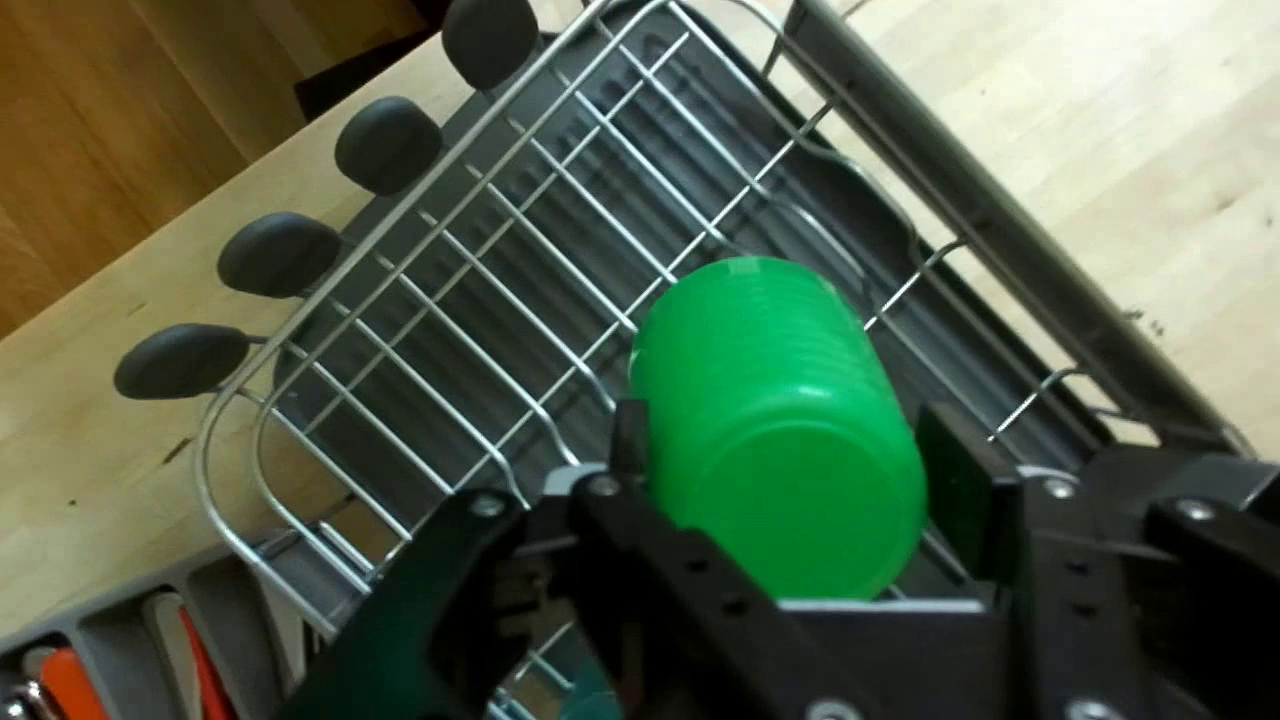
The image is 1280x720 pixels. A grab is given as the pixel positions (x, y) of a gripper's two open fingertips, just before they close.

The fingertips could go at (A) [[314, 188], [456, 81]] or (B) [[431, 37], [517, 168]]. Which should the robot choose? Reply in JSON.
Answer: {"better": "A", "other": "misses"}

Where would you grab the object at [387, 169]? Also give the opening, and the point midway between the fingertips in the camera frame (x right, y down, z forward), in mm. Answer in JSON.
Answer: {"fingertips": [[311, 206], [490, 101]], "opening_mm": 87, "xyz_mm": [-102, -87, 306]}

